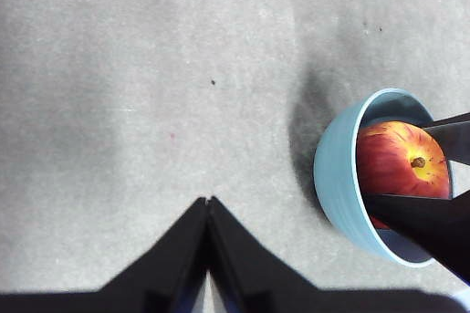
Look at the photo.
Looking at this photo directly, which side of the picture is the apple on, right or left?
Right.

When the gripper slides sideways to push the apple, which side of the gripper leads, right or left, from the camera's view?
Right.

